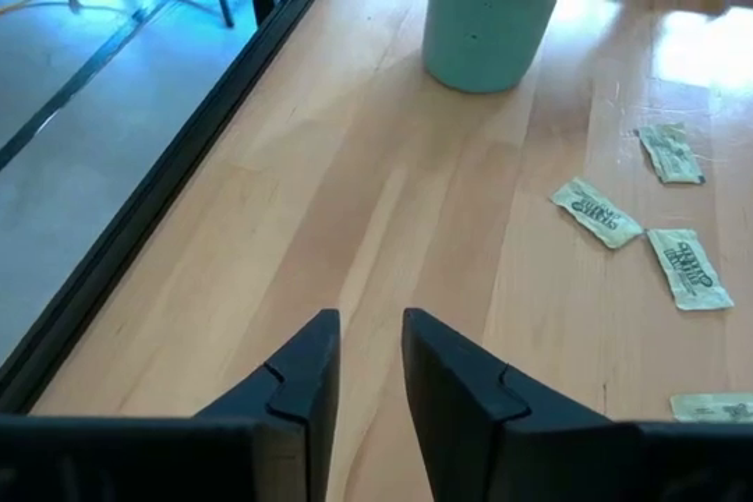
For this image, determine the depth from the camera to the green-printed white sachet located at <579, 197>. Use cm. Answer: ~33.7 cm.
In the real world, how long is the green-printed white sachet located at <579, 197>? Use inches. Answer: ~2.3 in.
